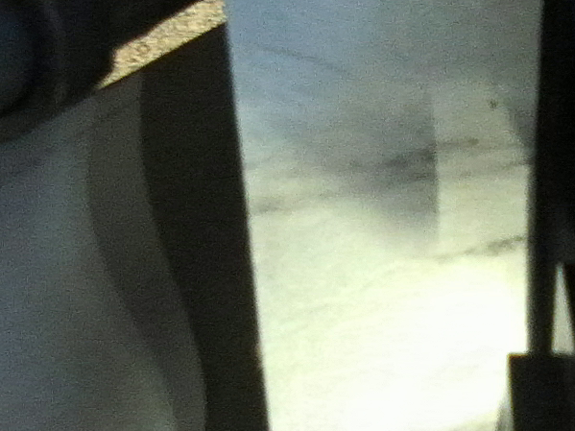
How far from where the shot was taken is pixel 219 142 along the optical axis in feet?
0.61

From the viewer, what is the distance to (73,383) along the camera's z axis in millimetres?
182

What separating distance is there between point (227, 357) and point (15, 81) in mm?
68

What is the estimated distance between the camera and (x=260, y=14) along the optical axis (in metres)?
0.17

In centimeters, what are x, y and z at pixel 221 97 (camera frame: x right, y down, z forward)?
(-1.1, -2.0, 18.4)

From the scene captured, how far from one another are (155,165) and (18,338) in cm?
4.1

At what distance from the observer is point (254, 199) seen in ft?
0.60

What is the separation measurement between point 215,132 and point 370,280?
37 mm

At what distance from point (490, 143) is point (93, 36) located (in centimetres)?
6.4

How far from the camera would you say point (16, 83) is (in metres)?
0.16

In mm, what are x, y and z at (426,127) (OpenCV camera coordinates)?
(23, -15, 174)

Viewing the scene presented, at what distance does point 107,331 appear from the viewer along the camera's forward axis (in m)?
0.19

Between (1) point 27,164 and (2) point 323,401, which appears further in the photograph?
(2) point 323,401

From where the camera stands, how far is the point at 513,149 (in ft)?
0.56

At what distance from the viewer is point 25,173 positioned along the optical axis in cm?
17.1

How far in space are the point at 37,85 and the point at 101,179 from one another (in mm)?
32

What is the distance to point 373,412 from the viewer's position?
0.19 m

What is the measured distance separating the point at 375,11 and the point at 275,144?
2.8 cm

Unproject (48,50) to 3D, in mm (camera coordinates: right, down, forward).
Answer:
(-33, -23, 157)
